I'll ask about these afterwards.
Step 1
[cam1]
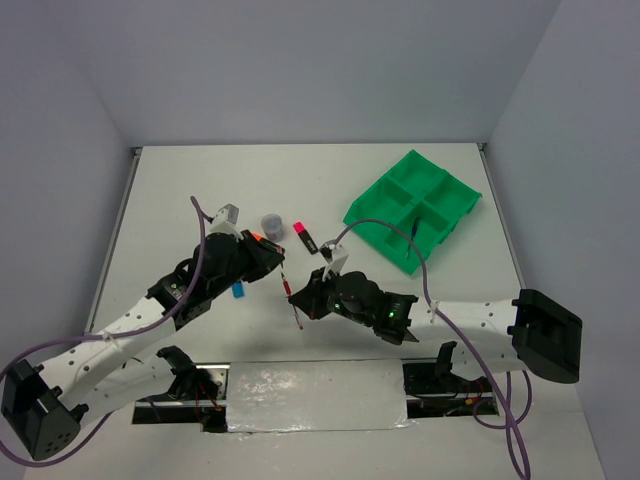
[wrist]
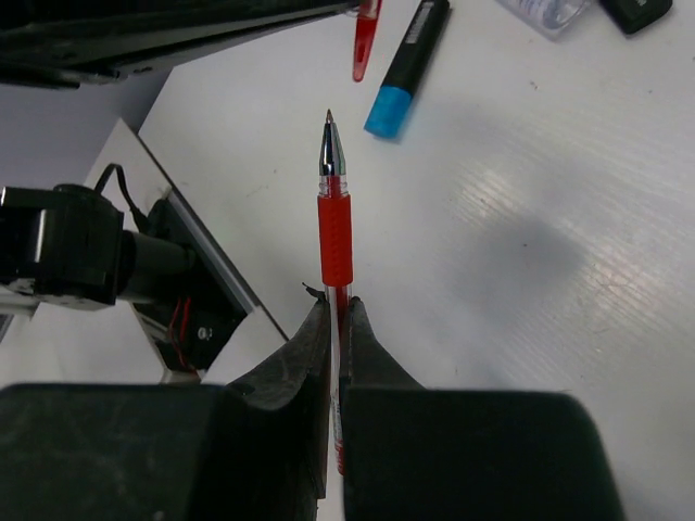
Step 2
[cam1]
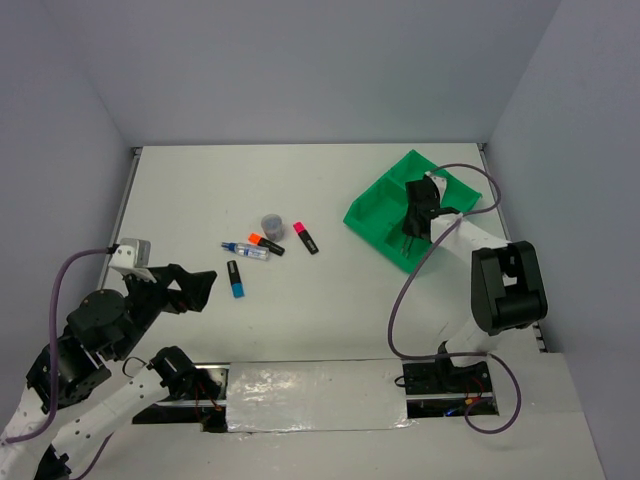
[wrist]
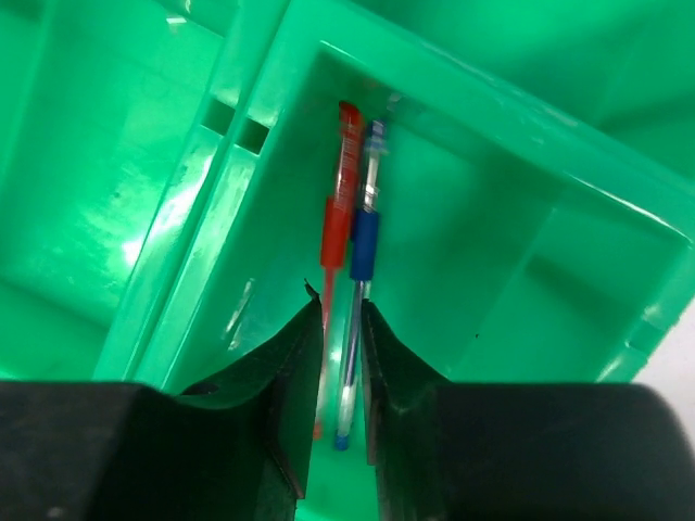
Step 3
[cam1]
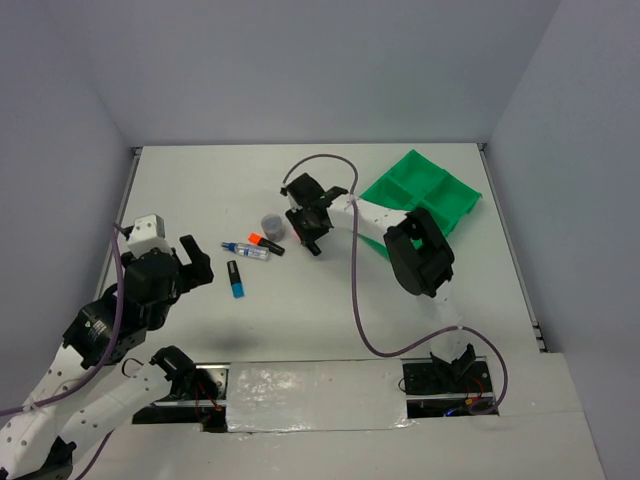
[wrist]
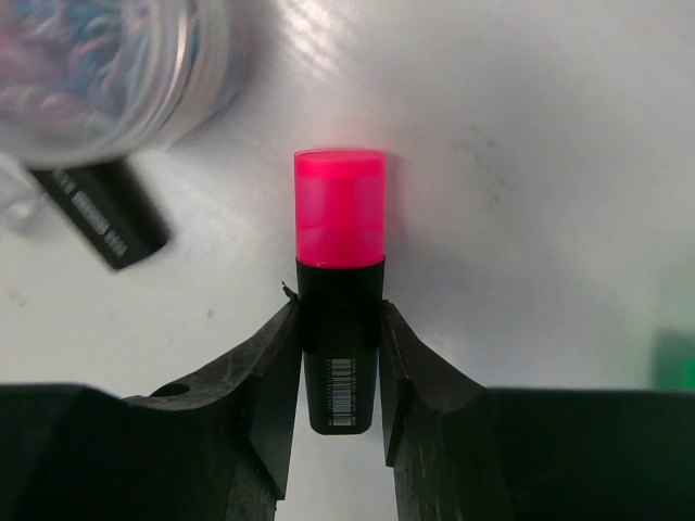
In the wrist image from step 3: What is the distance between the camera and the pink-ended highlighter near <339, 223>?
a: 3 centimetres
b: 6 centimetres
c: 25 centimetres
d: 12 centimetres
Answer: d
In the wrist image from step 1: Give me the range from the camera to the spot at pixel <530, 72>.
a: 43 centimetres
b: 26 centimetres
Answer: b
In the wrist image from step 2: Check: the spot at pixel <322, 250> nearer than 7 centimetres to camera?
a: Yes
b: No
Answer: b
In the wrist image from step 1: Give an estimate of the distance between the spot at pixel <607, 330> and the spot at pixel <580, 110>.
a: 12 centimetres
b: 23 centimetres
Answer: a
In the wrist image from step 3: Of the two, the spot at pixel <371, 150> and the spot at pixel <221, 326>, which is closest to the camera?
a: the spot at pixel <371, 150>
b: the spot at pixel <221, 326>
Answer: a
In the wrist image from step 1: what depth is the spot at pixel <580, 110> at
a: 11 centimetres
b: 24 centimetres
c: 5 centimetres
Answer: b
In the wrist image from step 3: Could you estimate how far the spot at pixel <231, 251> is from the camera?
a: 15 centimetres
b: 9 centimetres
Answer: a
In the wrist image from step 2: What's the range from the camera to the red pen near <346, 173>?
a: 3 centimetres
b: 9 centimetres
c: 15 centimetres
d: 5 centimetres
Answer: c
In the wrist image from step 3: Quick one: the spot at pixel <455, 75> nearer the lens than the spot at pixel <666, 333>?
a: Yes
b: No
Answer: a
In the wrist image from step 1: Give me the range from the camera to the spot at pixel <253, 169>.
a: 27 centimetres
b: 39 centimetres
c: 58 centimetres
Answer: b
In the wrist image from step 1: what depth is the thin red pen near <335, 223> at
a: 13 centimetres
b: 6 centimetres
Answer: a
